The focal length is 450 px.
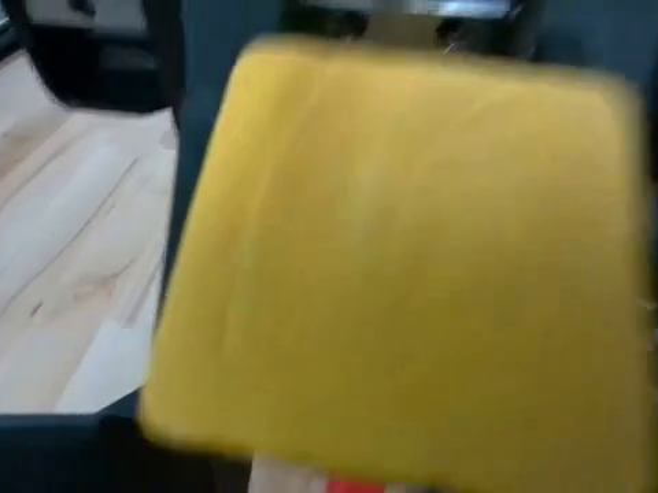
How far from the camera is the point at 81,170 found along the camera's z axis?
39.5cm

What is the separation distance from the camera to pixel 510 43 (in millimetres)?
91

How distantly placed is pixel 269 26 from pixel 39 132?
44.0 centimetres

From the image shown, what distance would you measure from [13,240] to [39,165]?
89 millimetres

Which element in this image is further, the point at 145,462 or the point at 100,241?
the point at 100,241

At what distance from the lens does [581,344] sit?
0.04 m

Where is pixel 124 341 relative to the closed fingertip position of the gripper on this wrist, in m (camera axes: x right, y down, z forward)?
(-0.151, 0.049, 0.201)

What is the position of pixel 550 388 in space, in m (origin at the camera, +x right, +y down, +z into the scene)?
(0.019, 0.012, 0.040)

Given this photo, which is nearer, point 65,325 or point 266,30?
point 266,30

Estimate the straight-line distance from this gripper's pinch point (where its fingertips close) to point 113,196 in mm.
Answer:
350

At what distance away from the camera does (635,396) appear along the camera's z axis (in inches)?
1.54

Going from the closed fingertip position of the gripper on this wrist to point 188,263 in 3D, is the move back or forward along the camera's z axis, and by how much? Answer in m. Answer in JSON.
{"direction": "back", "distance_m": 0.067}

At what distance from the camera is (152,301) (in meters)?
0.34

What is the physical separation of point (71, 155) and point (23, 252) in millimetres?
122

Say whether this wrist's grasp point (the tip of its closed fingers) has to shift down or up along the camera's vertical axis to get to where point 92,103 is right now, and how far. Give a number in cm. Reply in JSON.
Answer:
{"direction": "up", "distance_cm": 6.0}

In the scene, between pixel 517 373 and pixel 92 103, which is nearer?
pixel 517 373

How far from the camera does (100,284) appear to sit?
331 millimetres

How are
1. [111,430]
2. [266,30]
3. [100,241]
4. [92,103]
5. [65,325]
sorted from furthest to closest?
[100,241], [65,325], [92,103], [266,30], [111,430]

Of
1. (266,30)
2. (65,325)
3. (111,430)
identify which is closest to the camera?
(111,430)

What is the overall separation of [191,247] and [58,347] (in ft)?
1.00

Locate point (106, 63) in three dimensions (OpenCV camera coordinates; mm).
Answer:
(-62, -51, 120)

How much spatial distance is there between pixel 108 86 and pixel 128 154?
34.6 centimetres

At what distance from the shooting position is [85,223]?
360mm

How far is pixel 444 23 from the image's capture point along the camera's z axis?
0.09 meters

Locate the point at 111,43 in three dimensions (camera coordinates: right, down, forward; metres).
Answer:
(-0.058, -0.054, 0.115)

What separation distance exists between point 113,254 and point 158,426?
352 millimetres

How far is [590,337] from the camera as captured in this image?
4.0 centimetres
